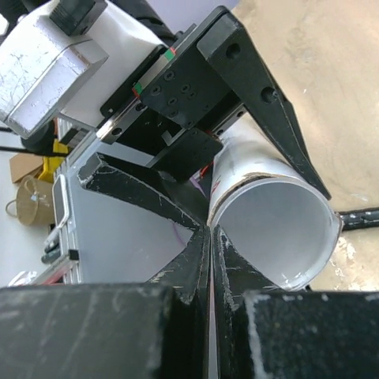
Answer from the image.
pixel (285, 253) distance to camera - 0.17 m
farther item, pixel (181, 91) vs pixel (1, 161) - pixel (1, 161)
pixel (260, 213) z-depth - 0.18 m
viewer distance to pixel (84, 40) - 0.13 m
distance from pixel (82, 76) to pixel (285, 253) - 0.13 m
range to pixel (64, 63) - 0.12 m
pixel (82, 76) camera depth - 0.12 m
